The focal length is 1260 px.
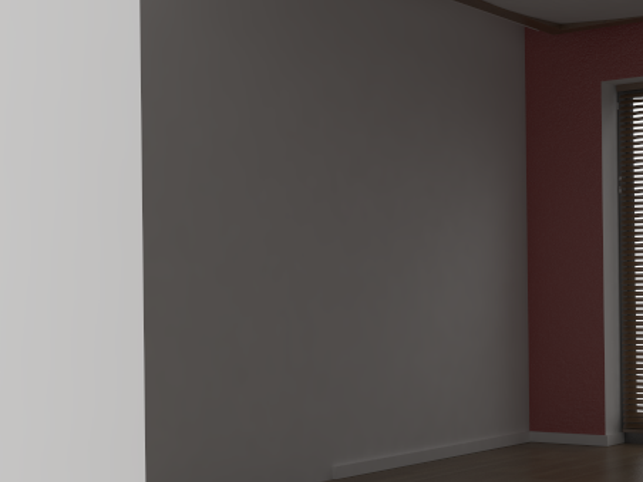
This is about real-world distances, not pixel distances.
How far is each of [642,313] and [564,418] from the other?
767mm

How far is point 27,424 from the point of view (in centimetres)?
54

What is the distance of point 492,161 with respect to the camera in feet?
23.7

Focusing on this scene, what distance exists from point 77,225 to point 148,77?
4671 mm

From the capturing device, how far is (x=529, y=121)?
24.7 feet

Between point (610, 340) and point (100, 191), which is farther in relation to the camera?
point (610, 340)

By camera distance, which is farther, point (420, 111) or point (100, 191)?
point (420, 111)

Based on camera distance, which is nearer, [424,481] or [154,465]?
[154,465]

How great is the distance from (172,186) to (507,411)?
114 inches

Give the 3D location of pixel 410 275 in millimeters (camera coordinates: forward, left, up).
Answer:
(6540, -463, -178)

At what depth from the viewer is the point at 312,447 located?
5859 millimetres

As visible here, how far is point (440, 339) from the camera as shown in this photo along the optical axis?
6734 millimetres

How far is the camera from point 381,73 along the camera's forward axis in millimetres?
6414

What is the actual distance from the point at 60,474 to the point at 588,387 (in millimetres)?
6907

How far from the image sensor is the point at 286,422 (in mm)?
5727

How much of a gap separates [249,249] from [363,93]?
1.17 meters

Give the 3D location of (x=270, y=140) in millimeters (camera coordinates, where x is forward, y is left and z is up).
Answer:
(5724, 225, 452)

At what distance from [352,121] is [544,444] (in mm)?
2373

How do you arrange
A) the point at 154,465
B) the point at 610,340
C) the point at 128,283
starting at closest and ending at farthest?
the point at 128,283 → the point at 154,465 → the point at 610,340

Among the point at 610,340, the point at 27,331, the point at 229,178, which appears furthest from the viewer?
the point at 610,340

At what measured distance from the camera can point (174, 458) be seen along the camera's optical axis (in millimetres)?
5170

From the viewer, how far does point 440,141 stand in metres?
6.81

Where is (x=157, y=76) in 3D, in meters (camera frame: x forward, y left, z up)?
(5.19, 0.66, 0.67)
